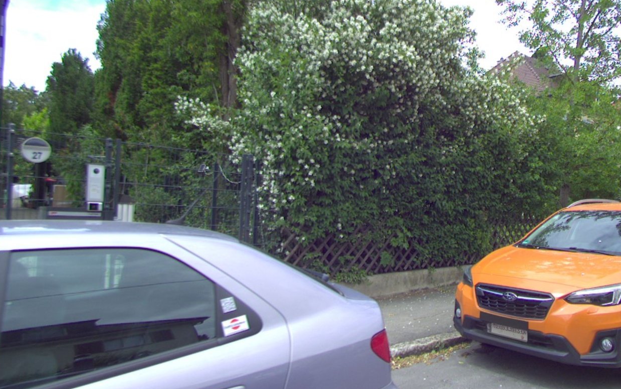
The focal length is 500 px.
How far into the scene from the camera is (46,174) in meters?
19.7

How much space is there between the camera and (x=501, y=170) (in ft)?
27.0

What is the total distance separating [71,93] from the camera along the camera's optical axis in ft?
66.7

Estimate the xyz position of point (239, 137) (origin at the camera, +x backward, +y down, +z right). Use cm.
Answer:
(-770, -82, -105)

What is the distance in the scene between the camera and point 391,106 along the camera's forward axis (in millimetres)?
6781

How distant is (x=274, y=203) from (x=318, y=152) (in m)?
0.86

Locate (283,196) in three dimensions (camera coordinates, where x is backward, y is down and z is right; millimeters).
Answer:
(-6470, 20, -333)

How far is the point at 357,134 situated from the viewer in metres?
6.87

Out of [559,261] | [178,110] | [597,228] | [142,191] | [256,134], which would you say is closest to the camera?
[559,261]

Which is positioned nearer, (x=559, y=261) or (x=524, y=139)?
(x=559, y=261)

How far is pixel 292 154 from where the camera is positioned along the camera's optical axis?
20.7ft

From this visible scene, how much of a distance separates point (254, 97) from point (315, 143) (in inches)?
45.3

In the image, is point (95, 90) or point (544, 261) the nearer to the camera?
point (544, 261)

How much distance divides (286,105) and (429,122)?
227cm

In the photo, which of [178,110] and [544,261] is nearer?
[544,261]

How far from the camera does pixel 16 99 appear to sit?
119ft

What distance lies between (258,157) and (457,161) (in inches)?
122

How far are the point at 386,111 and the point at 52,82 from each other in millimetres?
18914

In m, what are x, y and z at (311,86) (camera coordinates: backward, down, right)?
(-6.24, -1.29, 0.02)

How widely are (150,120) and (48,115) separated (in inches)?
505

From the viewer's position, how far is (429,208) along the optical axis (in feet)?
25.0

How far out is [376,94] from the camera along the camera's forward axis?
6.35 m

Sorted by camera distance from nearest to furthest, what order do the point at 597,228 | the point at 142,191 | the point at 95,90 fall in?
the point at 597,228
the point at 142,191
the point at 95,90
